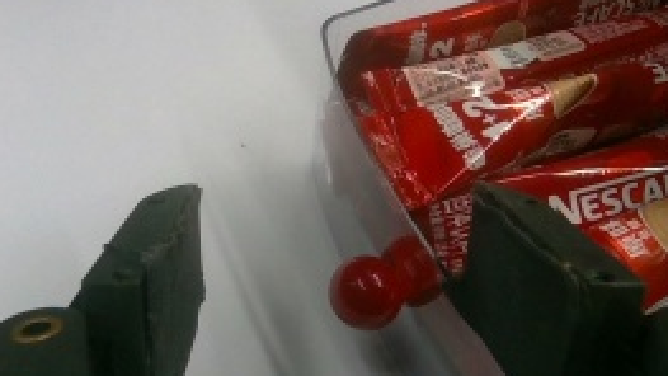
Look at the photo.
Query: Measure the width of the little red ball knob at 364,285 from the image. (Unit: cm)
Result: 1.4 cm
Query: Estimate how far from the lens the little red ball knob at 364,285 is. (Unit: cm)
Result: 10.7 cm
